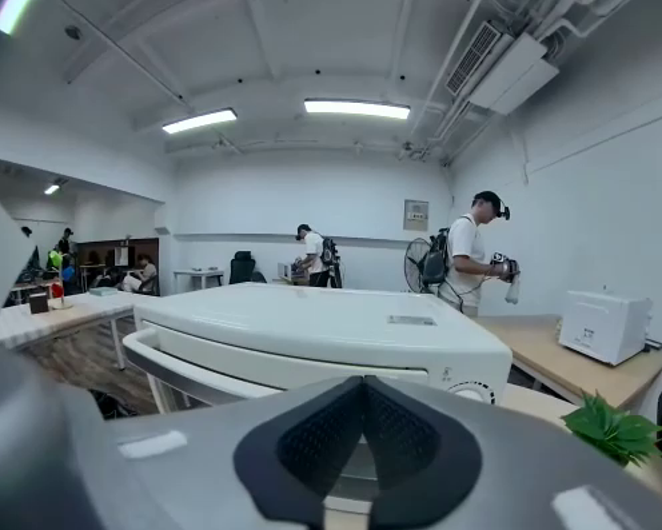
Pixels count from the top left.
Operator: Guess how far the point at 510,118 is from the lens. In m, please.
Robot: roughly 1.58 metres
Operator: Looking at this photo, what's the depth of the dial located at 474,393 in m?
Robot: roughly 0.12 metres
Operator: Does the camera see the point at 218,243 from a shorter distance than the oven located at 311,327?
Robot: no
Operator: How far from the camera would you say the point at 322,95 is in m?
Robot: roughly 2.44 metres
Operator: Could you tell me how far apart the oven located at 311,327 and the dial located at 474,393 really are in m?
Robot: roughly 0.15 metres
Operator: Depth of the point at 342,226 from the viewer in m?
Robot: roughly 3.63 metres
